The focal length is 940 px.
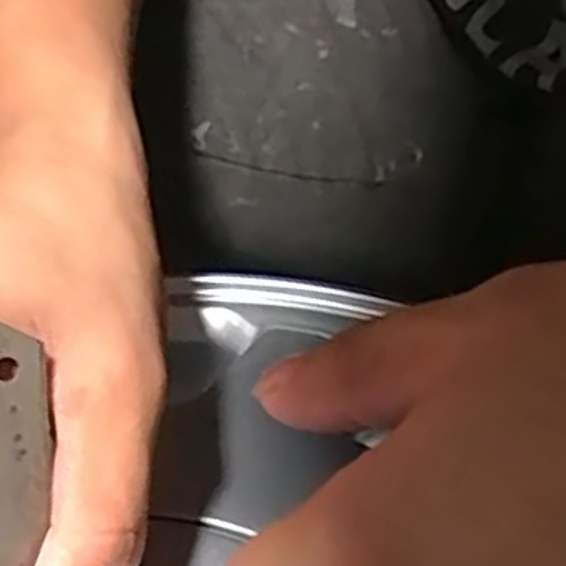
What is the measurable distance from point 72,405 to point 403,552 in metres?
0.095

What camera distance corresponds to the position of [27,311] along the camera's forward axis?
0.645 feet

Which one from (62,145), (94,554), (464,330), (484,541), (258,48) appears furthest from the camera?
(258,48)

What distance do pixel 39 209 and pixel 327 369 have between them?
0.083m

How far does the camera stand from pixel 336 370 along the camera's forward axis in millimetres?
174

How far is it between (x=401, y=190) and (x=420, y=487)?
0.331 m

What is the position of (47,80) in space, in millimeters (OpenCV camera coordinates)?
(-63, -55, 254)

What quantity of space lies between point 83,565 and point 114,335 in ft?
0.164

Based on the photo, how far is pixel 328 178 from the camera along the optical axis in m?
0.439

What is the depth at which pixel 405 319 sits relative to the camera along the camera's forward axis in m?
0.163

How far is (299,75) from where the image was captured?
420 millimetres

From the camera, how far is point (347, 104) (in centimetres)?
42.9

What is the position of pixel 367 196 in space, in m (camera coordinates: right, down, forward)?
(0.041, -0.042, 0.459)

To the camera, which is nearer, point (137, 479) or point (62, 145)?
point (137, 479)

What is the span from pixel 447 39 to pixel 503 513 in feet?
1.140

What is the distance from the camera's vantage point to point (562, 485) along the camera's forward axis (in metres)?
0.117

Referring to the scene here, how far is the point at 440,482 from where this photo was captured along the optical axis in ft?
0.417

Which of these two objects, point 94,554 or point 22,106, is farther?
point 22,106

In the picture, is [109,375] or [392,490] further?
[109,375]

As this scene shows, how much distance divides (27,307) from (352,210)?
0.282 m

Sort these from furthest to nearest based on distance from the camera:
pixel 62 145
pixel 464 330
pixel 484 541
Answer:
pixel 62 145
pixel 464 330
pixel 484 541

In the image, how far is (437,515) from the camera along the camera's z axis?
12.6 centimetres

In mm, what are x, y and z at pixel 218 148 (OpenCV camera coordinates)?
(-28, -59, 414)
